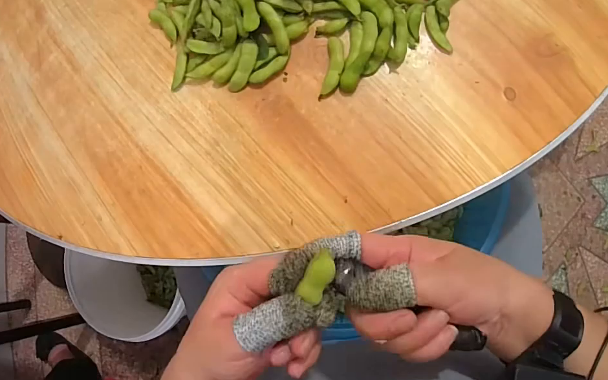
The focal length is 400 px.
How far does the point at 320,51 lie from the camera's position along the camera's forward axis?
32.7cm

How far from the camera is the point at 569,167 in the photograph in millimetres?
1008

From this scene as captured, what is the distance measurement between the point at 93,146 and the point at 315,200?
22.1 cm

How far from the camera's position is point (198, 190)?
32.5 centimetres

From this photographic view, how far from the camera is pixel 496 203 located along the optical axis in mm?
427

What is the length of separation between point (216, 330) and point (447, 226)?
1.242 ft

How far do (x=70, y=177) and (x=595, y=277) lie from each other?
1303 millimetres

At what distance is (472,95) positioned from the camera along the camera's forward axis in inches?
12.14

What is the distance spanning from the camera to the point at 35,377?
3.923 ft

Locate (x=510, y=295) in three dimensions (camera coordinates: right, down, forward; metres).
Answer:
(0.127, 0.063, 0.214)

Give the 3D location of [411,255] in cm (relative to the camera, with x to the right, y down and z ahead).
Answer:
(6.4, 3.8, 22.7)

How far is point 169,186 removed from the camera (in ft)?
1.077

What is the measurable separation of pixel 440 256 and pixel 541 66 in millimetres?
223

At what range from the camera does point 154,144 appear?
0.335 m

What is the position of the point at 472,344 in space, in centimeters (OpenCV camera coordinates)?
(10.7, 9.7, 22.2)

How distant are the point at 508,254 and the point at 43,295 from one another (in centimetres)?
143.3

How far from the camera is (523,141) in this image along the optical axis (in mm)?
299

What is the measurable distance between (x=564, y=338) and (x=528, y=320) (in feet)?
0.128
